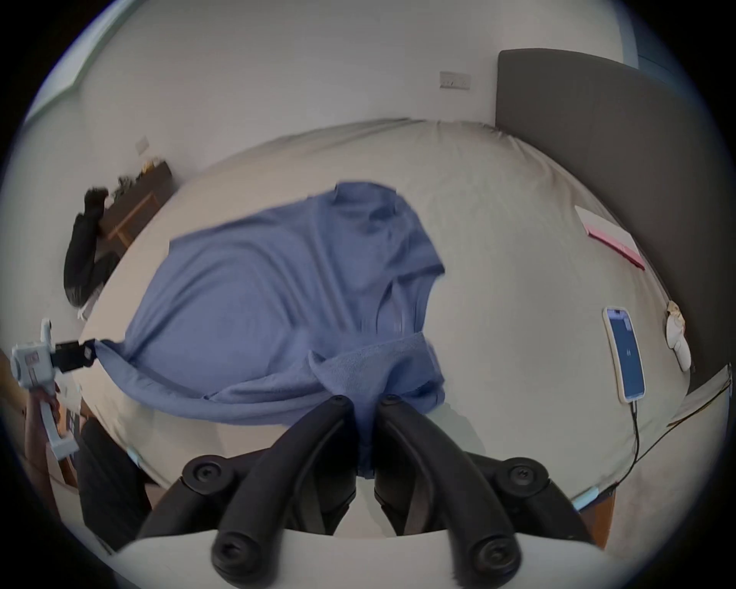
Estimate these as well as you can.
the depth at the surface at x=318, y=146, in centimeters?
approx. 75.7 cm
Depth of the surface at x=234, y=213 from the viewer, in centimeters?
approx. 50.1 cm
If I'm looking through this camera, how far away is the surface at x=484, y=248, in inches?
approx. 12.2 in
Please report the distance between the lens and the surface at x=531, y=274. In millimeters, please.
approx. 270 mm
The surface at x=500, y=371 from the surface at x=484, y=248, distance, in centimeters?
approx. 19.5 cm
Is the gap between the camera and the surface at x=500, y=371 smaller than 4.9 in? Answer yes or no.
no
